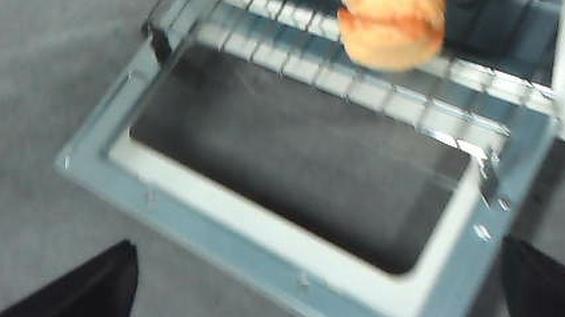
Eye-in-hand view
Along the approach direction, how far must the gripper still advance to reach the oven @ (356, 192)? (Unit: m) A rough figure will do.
The oven @ (356, 192): 0.25 m.
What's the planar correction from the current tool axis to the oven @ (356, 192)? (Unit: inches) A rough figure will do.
Move 1 in right and 5 in down.
